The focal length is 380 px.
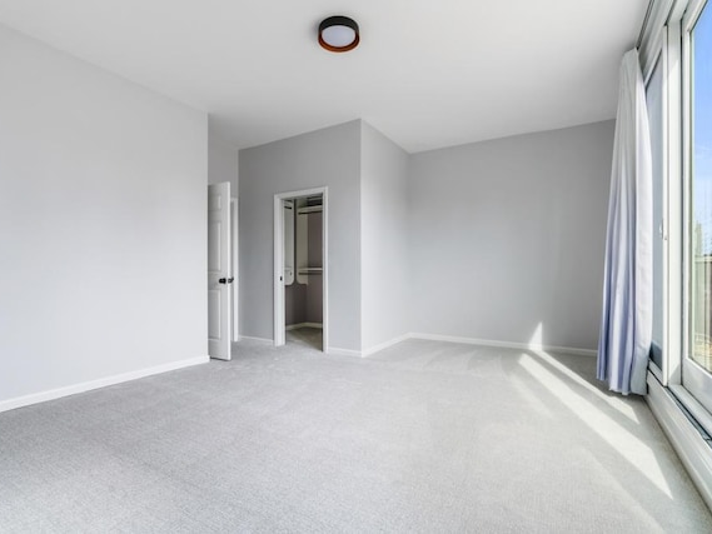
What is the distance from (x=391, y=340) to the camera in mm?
5105

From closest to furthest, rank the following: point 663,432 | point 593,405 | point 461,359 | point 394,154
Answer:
point 663,432, point 593,405, point 461,359, point 394,154

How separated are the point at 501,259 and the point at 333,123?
2823 mm

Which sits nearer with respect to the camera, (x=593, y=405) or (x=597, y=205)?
(x=593, y=405)

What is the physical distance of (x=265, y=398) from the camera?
2935 mm

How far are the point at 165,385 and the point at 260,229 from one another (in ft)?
8.30

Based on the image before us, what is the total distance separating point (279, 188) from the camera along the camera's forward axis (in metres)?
5.01

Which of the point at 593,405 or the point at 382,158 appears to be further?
the point at 382,158

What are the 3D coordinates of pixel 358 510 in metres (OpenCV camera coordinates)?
(0.01, 1.03, 1.58)

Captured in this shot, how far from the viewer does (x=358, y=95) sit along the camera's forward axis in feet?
12.6

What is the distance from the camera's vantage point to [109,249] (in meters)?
3.23

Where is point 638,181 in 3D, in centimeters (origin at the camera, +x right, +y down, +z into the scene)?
(208, -63, 285)

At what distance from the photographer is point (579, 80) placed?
11.8ft

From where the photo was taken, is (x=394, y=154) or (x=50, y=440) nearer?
(x=50, y=440)

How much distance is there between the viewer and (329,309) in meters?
4.60

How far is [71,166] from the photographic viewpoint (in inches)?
118

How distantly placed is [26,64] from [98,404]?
2.63 meters

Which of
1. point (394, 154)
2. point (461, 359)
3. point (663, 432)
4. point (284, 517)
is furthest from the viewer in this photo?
point (394, 154)

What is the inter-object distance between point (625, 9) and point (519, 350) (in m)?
3.56

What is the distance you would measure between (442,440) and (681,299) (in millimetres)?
1818

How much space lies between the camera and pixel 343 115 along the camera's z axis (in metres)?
4.33

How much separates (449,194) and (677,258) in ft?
10.4

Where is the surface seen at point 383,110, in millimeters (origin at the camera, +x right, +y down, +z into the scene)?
(300, -1751, 4218)
